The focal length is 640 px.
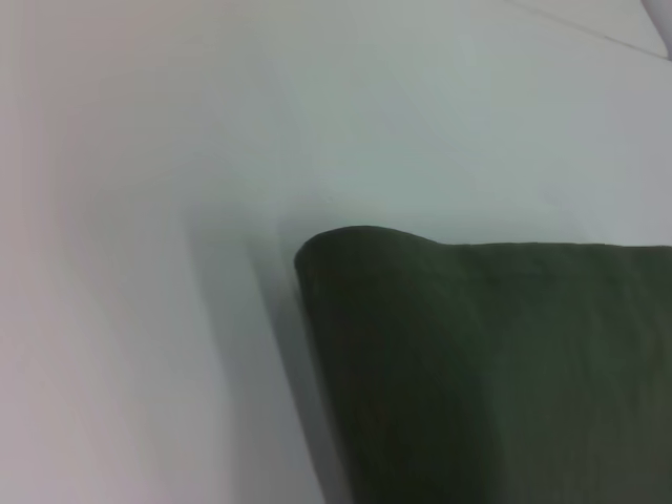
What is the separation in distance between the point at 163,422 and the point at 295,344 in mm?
56

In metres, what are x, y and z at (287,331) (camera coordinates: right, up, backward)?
(-0.015, -0.026, -0.222)

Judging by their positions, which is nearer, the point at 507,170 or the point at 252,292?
the point at 252,292

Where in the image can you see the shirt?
(494, 379)

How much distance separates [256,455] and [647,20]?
710mm

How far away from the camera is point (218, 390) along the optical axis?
19.7 centimetres

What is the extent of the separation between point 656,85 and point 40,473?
64.1 cm

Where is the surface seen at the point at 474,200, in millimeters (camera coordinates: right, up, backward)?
(75, 29, -333)

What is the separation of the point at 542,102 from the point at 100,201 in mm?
333

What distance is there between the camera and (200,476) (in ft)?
0.59

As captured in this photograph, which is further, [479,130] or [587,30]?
[587,30]

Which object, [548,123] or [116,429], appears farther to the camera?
[548,123]

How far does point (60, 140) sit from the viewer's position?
0.662 ft

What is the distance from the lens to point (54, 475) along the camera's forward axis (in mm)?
159

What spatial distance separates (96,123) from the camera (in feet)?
0.70

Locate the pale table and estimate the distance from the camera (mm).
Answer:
(159, 316), 195 mm

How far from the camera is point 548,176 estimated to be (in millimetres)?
396

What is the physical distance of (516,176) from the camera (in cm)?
37.1

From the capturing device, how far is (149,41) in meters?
0.24
